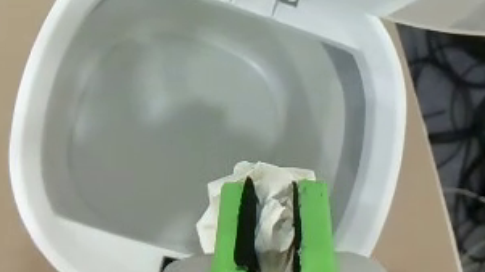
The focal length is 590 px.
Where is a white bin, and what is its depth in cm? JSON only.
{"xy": [221, 41], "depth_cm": 32.2}
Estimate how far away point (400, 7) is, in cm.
17.1
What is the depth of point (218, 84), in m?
0.323
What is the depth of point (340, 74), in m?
0.251
